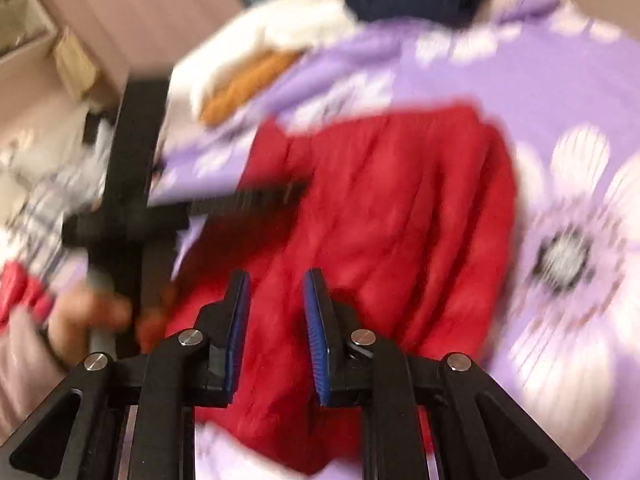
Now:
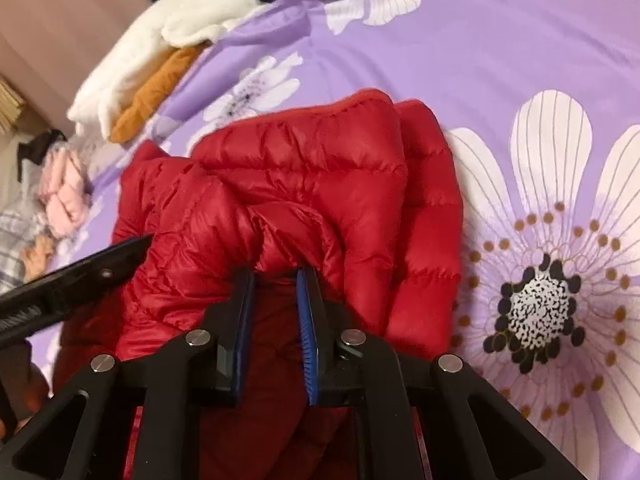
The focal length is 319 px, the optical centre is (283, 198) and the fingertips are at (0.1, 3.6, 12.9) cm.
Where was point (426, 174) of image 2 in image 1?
[489, 170]
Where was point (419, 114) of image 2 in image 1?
[491, 126]
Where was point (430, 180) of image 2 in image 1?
[492, 175]
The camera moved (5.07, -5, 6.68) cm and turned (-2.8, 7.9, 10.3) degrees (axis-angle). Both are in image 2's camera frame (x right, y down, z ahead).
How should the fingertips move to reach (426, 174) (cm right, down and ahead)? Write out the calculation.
In image 1: (489, 170)
Lens distortion: too large to triangulate
Estimated depth ≈ 14.8 cm
Right of the camera ≈ 7.2 cm
Down from the camera ≈ -1.2 cm
Offset = (right, down, depth) - fingertips = (7.2, -1.2, 14.8) - (0.1, 3.6, 12.9) = (7.1, -4.8, 1.9) cm
Between the fingers? no
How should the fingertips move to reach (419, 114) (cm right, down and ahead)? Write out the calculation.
In image 1: (491, 126)
Lens distortion: too large to triangulate
Estimated depth ≈ 16.9 cm
Right of the camera ≈ 7.9 cm
Down from the camera ≈ -4.9 cm
Offset = (right, down, depth) - fingertips = (7.9, -4.9, 16.9) - (0.1, 3.6, 12.9) = (7.8, -8.5, 4.0) cm
Between the fingers? no
